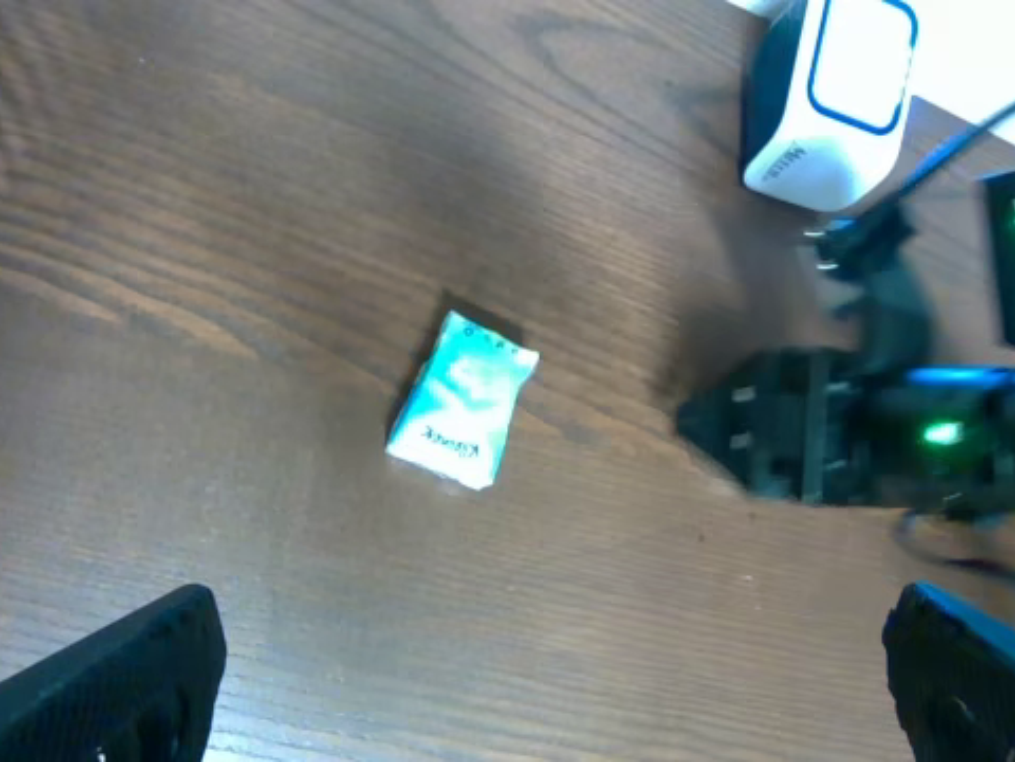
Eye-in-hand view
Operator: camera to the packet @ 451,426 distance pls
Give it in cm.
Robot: about 33 centimeters
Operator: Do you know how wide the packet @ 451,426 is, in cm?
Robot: about 5 centimeters
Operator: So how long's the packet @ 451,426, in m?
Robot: about 0.07 meters
